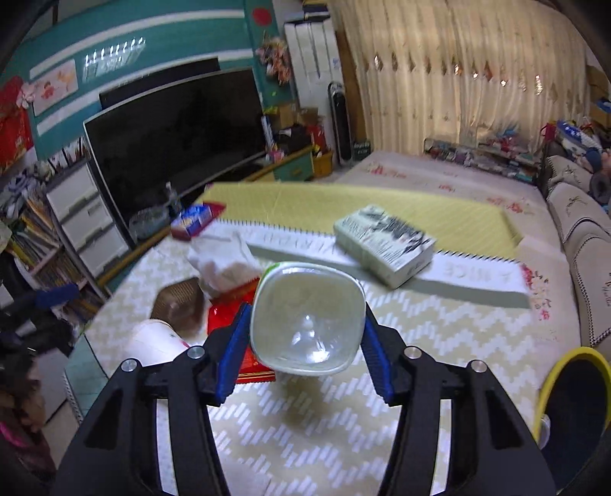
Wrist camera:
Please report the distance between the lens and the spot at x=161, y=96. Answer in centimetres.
About 113.2 centimetres from the camera.
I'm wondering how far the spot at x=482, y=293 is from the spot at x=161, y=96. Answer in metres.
About 1.855 metres, straight-line.
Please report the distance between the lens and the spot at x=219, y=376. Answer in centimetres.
About 6.5 centimetres from the camera.
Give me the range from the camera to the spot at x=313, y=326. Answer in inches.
Depth: 3.9 inches.
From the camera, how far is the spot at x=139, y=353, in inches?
6.4 inches, roughly.
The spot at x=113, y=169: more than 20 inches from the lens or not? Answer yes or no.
yes
